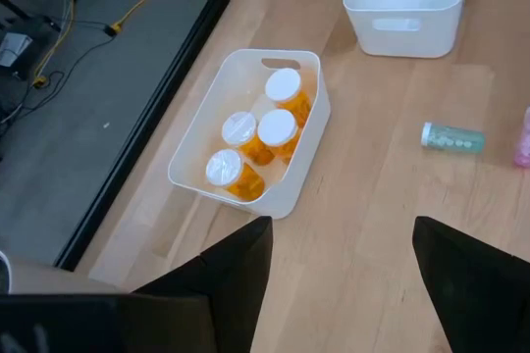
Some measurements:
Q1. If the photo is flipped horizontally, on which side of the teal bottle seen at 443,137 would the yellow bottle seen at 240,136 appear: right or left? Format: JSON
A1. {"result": "right"}

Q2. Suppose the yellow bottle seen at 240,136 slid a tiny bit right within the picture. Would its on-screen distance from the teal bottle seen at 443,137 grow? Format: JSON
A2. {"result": "no"}

